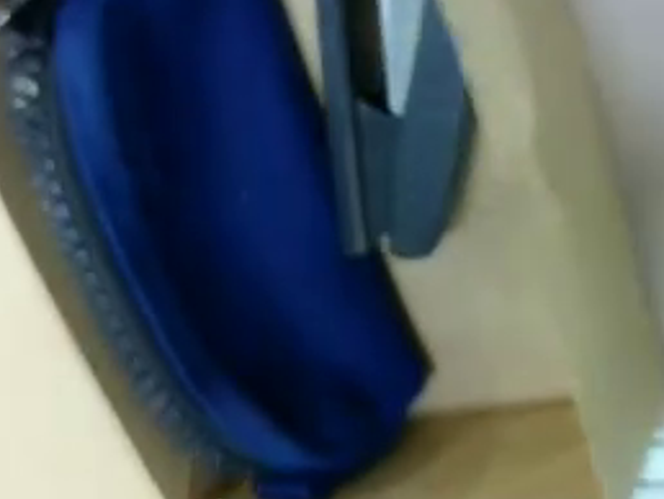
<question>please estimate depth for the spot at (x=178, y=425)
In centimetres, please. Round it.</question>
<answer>32 cm</answer>
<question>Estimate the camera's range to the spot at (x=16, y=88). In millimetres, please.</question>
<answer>289 mm</answer>
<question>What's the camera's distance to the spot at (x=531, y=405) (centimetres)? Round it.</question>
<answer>35 cm</answer>
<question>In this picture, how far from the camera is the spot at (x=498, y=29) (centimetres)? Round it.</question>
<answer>23 cm</answer>
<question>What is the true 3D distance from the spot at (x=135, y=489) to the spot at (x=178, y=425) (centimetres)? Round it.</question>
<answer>5 cm</answer>
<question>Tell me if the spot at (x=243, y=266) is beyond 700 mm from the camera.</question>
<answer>no</answer>
